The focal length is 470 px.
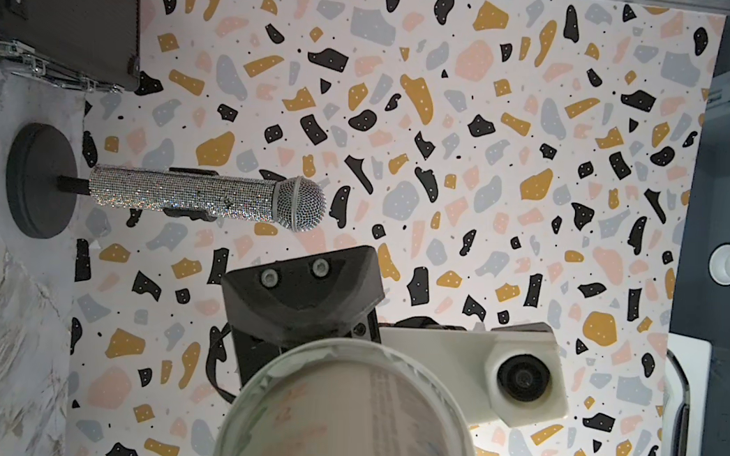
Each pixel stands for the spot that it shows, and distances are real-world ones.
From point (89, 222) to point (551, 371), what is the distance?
65.6cm

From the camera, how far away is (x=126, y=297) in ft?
2.169

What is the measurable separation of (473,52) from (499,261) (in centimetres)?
31.1

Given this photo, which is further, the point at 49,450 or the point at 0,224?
the point at 49,450

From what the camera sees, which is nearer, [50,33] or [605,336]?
[50,33]

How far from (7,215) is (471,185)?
1.990ft

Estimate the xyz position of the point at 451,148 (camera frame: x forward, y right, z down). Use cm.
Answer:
(75.2, 13.4, -11.3)

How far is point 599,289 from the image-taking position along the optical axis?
2.625 feet

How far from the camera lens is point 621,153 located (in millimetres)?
800

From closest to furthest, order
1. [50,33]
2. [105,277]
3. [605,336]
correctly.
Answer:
[50,33]
[105,277]
[605,336]

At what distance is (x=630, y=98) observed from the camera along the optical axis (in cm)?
79.9

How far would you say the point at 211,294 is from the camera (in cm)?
68.3

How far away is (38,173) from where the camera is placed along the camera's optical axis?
17.86 inches

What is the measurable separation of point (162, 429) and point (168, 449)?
3.0 cm

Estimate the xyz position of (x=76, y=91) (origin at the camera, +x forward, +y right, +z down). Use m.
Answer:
(0.558, -0.348, -0.152)

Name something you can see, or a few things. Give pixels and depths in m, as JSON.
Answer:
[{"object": "glittery microphone", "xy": [202, 190], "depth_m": 0.446}]

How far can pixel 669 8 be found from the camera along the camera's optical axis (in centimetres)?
80.3

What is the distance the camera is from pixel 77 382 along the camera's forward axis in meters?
0.644
